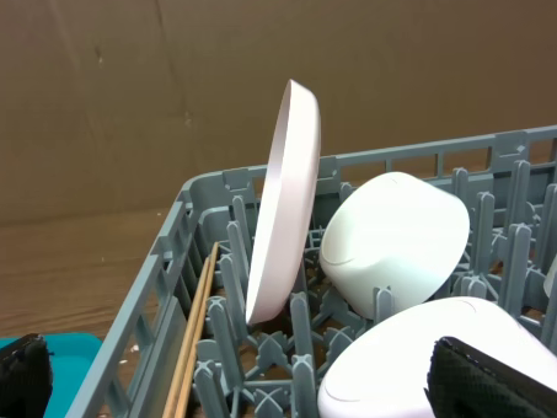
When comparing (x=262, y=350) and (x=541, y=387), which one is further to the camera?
(x=262, y=350)

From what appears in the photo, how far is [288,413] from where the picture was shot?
26.4 cm

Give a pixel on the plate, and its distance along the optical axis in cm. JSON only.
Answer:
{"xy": [287, 202], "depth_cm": 22.0}

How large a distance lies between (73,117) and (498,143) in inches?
22.24

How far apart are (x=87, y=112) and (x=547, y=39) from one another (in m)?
0.646

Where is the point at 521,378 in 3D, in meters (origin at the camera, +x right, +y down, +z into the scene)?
(0.043, 0.030, 0.075)

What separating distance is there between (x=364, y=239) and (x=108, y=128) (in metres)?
0.465

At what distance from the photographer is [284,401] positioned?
0.261 meters

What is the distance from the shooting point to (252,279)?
1.147ft

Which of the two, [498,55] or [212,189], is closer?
[212,189]

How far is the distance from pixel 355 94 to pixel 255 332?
1.259ft

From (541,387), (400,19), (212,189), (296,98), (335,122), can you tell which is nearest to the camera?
(541,387)

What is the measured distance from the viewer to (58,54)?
54.2cm

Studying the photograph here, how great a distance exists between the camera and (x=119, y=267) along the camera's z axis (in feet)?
1.610

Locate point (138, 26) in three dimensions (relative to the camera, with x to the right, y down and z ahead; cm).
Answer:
(-19.3, -25.1, 53.0)

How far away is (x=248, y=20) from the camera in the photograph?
0.534 meters

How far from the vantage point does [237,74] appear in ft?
1.852

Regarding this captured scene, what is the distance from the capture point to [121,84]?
0.564 m
